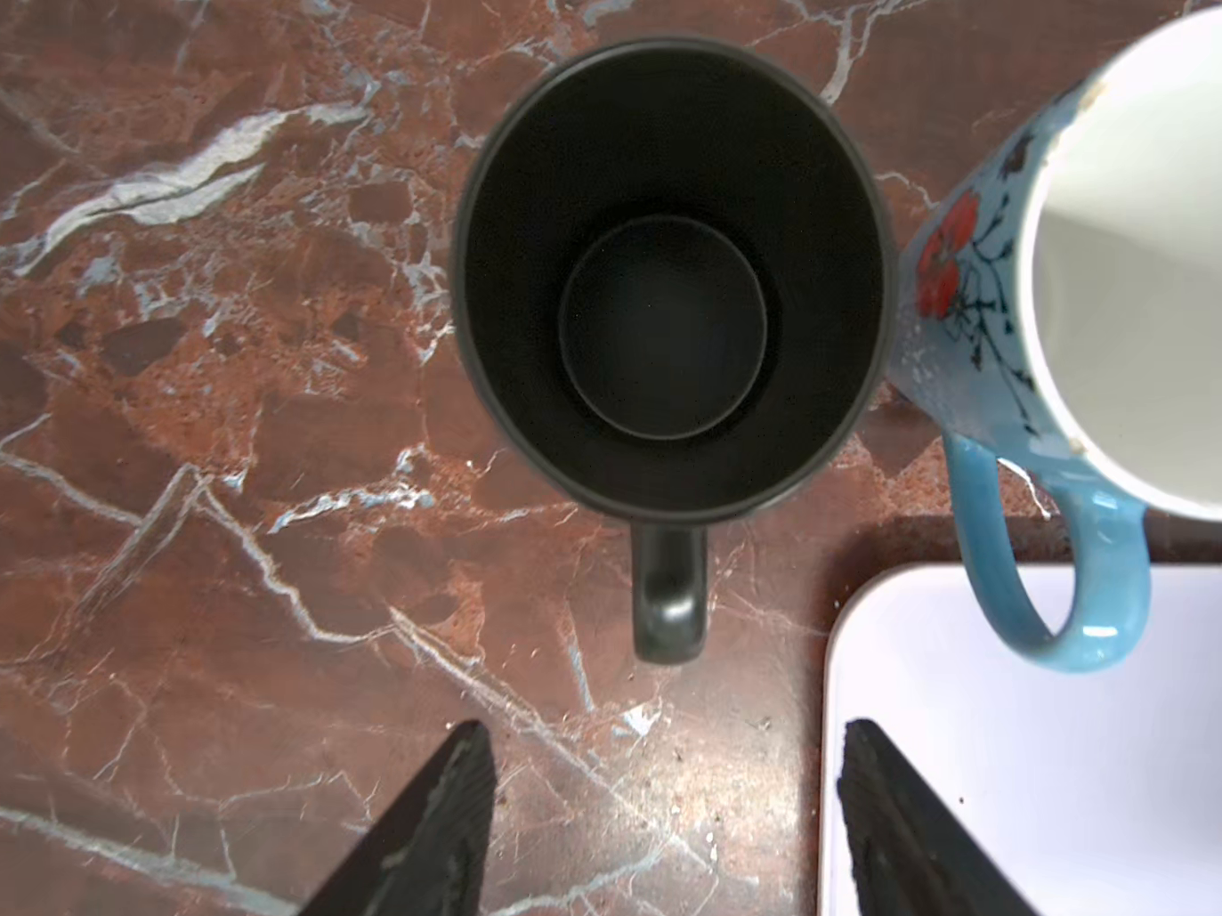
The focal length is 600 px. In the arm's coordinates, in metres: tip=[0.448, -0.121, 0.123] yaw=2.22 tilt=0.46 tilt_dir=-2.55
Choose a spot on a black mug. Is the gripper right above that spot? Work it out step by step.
Black mug: pixel (673, 273)
Spot straight below the gripper: (656, 658)
Offset right in the image ≈ 0.007 m
Offset up in the image ≈ 0.094 m
Image right, in the arm's axes = (cos(yaw), sin(yaw)) = (cos(2.22), sin(2.22)) = (-0.605, 0.797)
Image up, in the arm's axes = (-sin(yaw), cos(yaw)) = (-0.797, -0.605)
Move = offset right × image right + offset up × image up = 0.007 × (-0.605, 0.797) + 0.094 × (-0.797, -0.605) = (-0.079, -0.051) m
New position = tip + move = (0.448, -0.121) + (-0.079, -0.051) = (0.369, -0.172) m
Length of the move = √((-0.079)² + (-0.051)²) = 0.094 m
Lined up (within 0.02 m)? 0.094 ≥ 0.02, so no
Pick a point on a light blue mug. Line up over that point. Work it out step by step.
Light blue mug: pixel (1189, 303)
Spot straight below the gripper: (656, 658)
Offset right in the image ≈ 0.128 m
Offset up in the image ≈ 0.075 m
Image right, in the arm's axes = (cos(yaw), sin(yaw)) = (cos(2.22), sin(2.22)) = (-0.605, 0.797)
Image up, in the arm's axes = (-sin(yaw), cos(yaw)) = (-0.797, -0.605)
Move = offset right × image right + offset up × image up = 0.128 × (-0.605, 0.797) + 0.075 × (-0.797, -0.605) = (-0.137, 0.057) m
New position = tip + move = (0.448, -0.121) + (-0.137, 0.057) = (0.311, -0.064) m
Length of the move = √((-0.137)² + 0.057²) = 0.148 m
Lined up to begin with (within 0.02 m)? 0.148 ≥ 0.02, so no
